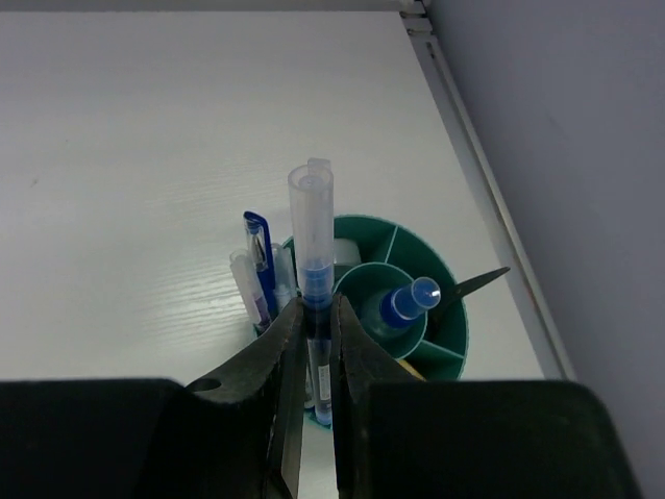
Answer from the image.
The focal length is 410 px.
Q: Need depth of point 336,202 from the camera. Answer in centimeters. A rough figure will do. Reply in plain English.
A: The estimated depth of point 336,202 from the camera is 40 cm.
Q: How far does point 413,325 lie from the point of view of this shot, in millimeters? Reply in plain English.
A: Looking through the camera, point 413,325 is about 257 mm away.
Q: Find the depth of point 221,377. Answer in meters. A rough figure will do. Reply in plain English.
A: Looking through the camera, point 221,377 is about 0.08 m away.
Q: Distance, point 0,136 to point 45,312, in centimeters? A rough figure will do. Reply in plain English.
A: The estimated distance from point 45,312 to point 0,136 is 16 cm.
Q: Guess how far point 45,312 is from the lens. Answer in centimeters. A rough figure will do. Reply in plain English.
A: The depth of point 45,312 is 31 cm.
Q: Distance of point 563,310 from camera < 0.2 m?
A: no
